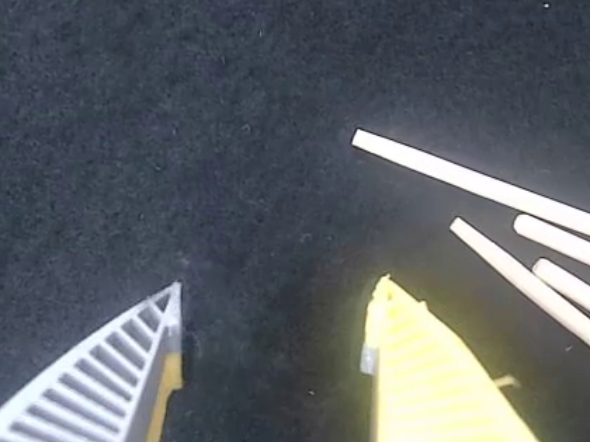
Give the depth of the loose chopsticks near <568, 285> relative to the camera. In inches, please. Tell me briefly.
Roughly 6.8 in.

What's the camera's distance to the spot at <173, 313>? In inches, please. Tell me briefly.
4.8 in from the camera.

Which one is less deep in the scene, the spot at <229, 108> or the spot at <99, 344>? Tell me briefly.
Looks like the spot at <99, 344>.

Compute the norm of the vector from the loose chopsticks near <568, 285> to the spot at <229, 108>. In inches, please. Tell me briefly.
Looks like 4.0 in.

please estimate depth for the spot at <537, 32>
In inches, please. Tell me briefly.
About 7.4 in.

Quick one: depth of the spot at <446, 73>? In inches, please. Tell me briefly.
It's roughly 7.2 in from the lens.

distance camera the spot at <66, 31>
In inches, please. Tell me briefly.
About 6.7 in.

